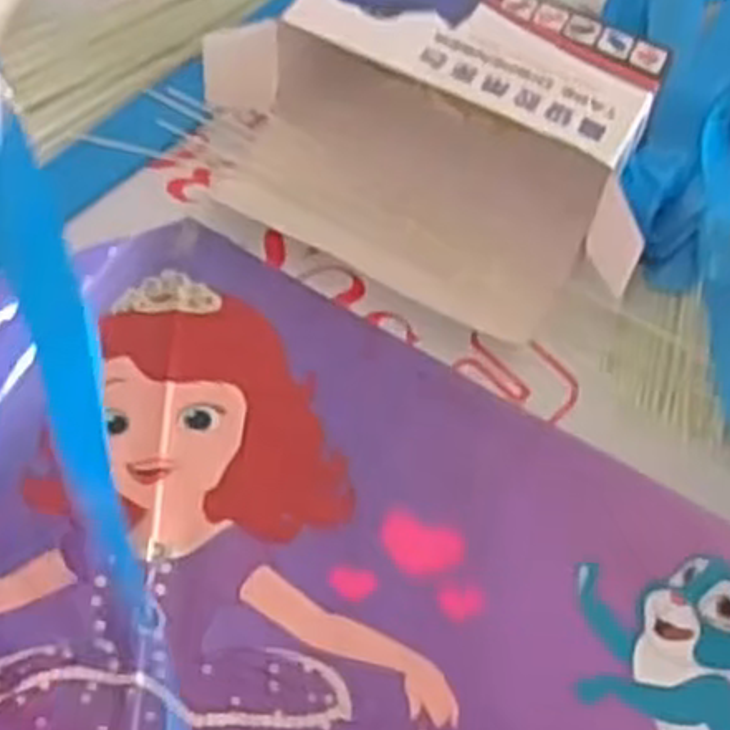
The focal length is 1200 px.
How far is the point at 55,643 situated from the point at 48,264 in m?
0.215

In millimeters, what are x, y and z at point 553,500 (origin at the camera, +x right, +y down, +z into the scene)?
(97, 69, 625)

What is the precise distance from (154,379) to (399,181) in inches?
7.56

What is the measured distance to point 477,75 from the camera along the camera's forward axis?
0.663 m

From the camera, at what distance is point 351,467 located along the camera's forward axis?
63.3cm

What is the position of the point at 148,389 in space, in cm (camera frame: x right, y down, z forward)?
(-11.5, 1.2, 63.7)

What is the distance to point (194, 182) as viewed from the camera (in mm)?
708

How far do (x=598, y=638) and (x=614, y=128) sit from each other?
268 mm

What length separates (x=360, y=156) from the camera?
72.1 centimetres

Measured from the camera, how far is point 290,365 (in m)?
0.653

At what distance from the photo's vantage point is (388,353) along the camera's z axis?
26.02 inches

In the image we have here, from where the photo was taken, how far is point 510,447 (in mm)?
638

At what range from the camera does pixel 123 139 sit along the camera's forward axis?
2.353ft

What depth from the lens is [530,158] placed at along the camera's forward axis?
0.724 metres

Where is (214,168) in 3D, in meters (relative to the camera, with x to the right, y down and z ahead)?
(-0.091, -0.119, 0.713)

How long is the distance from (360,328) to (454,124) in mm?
161
